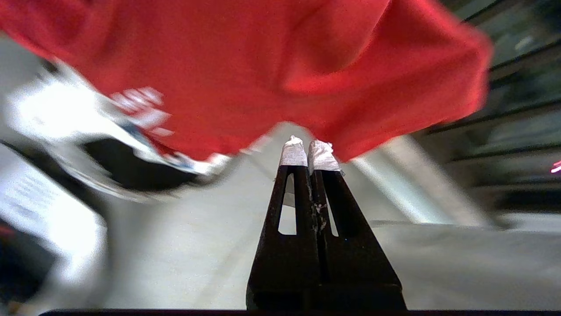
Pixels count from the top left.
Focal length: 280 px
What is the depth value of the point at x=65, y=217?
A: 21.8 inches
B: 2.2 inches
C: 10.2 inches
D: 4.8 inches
A
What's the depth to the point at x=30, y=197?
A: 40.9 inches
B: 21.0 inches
B
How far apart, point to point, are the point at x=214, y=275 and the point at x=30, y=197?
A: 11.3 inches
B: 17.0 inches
B
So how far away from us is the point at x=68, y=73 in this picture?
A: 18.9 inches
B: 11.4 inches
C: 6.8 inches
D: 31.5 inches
A
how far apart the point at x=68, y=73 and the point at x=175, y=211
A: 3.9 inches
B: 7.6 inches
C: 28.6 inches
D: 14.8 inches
D
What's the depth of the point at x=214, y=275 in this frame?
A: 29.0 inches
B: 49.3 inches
A
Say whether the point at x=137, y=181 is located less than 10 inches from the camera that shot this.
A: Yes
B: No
B
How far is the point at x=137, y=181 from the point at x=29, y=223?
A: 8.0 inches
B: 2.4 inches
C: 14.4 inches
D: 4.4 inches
A
